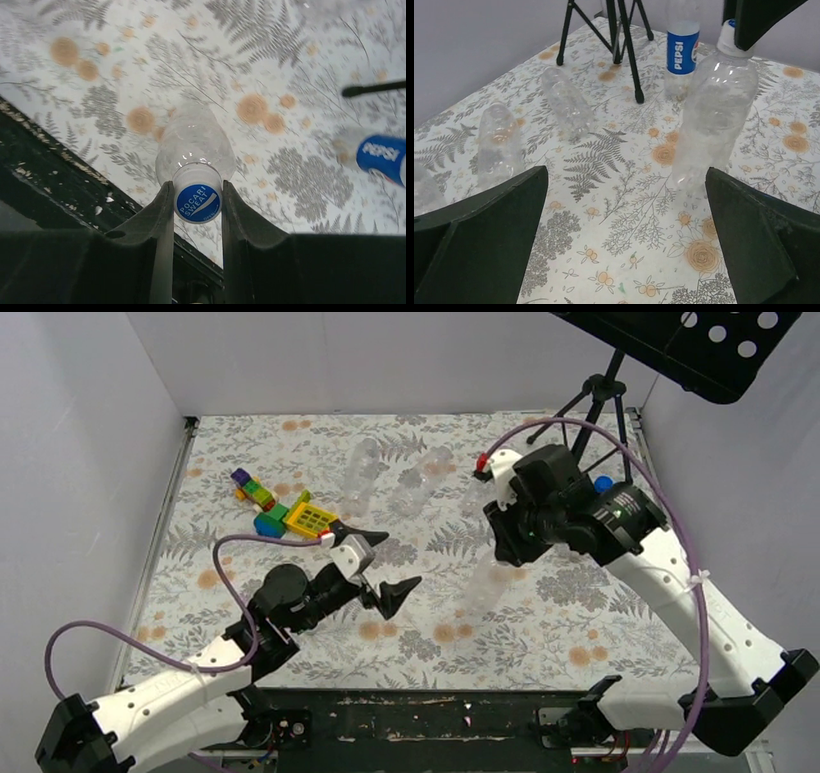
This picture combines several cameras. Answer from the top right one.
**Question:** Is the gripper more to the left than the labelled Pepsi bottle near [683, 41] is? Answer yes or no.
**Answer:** yes

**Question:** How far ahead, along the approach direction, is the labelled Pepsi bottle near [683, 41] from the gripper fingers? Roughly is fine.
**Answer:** 13 inches

